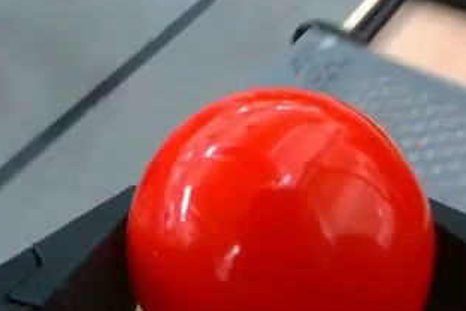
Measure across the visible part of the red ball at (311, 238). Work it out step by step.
Actual size ≈ 5.0 cm
Endpoints: (127, 238), (433, 238)
Apparent size = 433 − 127 = 306 px
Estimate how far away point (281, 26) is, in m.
1.924
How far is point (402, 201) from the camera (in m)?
0.074
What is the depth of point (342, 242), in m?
0.068
